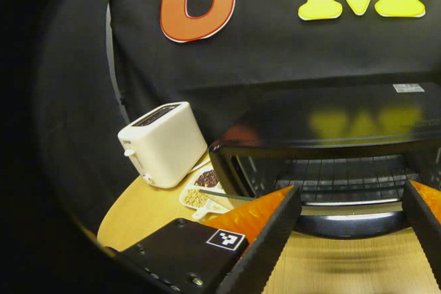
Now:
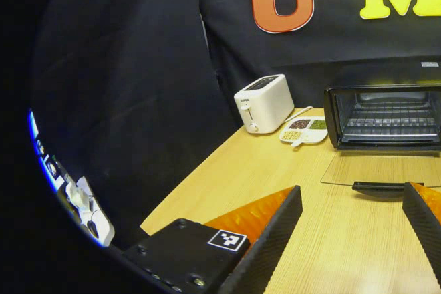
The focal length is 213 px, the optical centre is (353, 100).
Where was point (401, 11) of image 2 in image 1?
[359, 8]
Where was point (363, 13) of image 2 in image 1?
[302, 12]
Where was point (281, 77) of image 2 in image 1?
[183, 107]
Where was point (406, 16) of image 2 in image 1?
[365, 16]
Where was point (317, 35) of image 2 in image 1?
[237, 45]
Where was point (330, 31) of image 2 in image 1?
[256, 39]
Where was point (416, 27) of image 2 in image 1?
[379, 32]
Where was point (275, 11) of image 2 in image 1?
[186, 11]
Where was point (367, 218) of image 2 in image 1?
out of view
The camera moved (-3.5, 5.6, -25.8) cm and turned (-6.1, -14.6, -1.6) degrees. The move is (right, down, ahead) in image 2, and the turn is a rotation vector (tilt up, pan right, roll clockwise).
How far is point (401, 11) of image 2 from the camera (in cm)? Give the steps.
Match in image 1: (359, 8)
Lens distortion: too large to triangulate
Depth ~ 71.3 cm
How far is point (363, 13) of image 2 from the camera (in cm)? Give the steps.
Match in image 1: (302, 12)
Lens distortion: too large to triangulate
Depth ~ 73.1 cm
